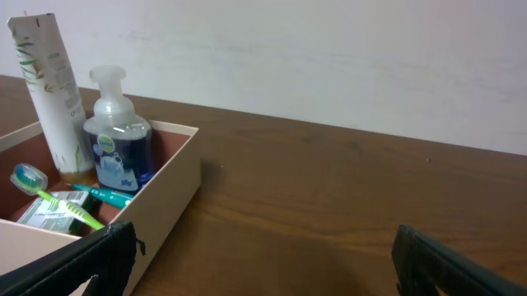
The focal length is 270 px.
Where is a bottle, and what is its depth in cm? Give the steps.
Pixel: (118, 131)
Endpoints: (89, 138), (147, 121)
Size in pixels = sqrt((147 - 89)**2 + (138 - 121)**2) = 60 px
Physical size ~ 6.6 cm
Distance from the camera = focal length * physical size / size in pixels = 270 * 6.6 / 60 = 29.7 cm
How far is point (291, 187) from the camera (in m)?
0.401
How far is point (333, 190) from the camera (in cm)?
40.4
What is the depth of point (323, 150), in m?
0.507
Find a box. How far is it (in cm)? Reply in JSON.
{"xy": [154, 210], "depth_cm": 25.9}
